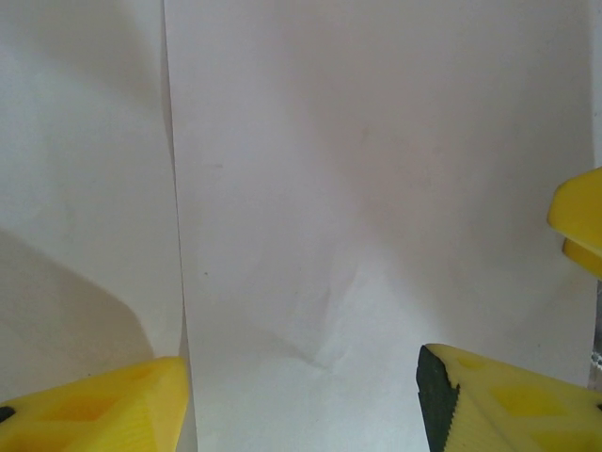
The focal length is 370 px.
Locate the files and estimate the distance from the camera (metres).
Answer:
[357, 188], 0.118 metres

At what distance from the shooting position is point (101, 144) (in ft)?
0.275

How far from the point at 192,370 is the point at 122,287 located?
30 mm

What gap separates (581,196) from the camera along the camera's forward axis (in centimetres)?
10.8

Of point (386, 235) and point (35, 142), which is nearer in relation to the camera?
point (35, 142)

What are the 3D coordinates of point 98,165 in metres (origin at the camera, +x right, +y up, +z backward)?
(-0.045, 0.014, -0.084)

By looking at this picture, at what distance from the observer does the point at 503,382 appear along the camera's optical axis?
0.070m

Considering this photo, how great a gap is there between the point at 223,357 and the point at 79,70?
8.0cm

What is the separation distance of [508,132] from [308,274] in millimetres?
103

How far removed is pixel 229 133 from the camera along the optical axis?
0.097 m

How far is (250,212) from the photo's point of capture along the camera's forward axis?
103 millimetres

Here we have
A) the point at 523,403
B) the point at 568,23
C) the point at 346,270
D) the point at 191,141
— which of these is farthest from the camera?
the point at 568,23

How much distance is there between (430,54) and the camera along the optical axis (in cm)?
12.4

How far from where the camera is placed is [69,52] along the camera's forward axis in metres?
0.079

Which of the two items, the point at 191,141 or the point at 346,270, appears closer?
the point at 191,141

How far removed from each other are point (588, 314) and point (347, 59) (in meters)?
0.194

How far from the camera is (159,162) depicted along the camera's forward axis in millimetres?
90

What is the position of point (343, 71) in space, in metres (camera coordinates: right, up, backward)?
(0.014, 0.046, -0.110)
